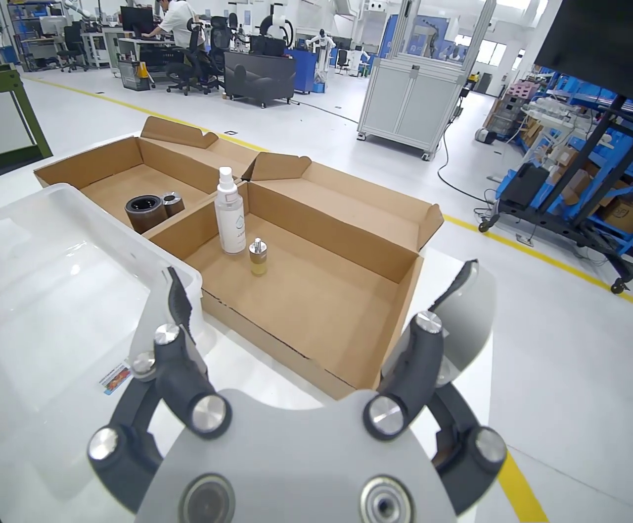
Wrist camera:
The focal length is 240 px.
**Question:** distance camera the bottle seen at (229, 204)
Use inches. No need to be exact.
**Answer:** Around 13 inches.

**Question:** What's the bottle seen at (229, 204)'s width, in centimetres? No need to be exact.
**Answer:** Around 4 centimetres.

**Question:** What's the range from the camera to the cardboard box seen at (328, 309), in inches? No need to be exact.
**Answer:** Around 13 inches.

